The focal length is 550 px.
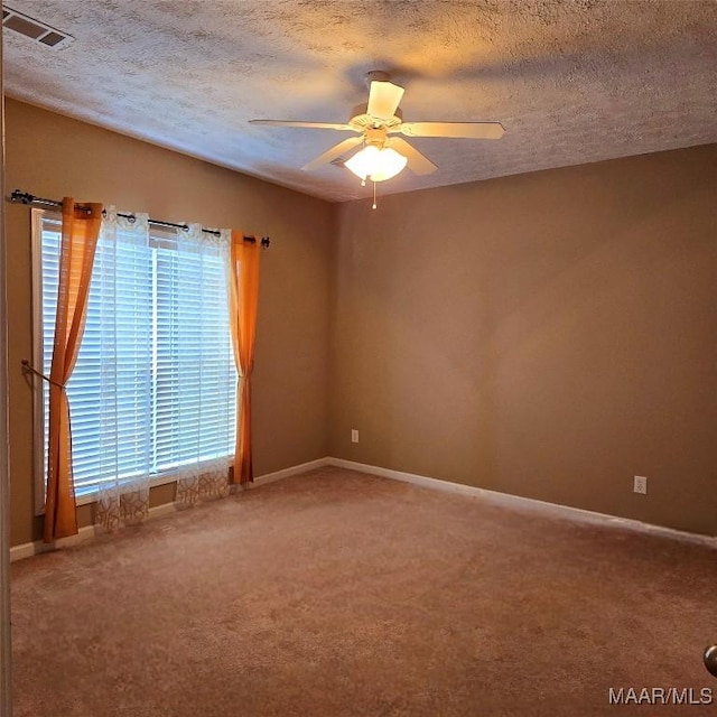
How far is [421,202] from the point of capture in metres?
4.86

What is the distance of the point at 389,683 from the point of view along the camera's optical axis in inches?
85.0

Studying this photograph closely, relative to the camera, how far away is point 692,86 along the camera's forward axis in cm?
279

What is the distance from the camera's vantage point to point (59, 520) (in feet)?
11.0

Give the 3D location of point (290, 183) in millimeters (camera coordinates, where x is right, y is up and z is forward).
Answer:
(-584, 1510, 4770)

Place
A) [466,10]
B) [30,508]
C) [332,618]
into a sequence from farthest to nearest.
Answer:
[30,508], [332,618], [466,10]

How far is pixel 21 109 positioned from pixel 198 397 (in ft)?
7.01

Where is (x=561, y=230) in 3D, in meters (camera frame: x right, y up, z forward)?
(1.53, 0.96, 4.16)

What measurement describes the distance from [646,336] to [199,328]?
3222 millimetres

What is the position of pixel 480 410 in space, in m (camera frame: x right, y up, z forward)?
(1.01, -0.43, 4.60)

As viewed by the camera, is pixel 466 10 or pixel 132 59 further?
pixel 132 59

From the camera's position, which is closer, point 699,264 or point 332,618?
point 332,618

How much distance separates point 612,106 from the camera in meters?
3.06

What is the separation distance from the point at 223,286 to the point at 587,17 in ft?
9.89

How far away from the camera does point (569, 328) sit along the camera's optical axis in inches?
163

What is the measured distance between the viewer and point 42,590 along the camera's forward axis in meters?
2.86

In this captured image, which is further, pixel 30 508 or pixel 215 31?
pixel 30 508

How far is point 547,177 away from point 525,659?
3335mm

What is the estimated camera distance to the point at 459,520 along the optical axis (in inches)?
158

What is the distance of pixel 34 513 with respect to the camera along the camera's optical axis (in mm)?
3307

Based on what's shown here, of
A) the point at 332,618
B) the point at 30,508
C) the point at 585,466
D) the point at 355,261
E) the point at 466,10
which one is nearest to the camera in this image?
the point at 466,10

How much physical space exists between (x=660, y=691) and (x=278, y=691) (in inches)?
57.8

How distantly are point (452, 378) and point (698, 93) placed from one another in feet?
8.56
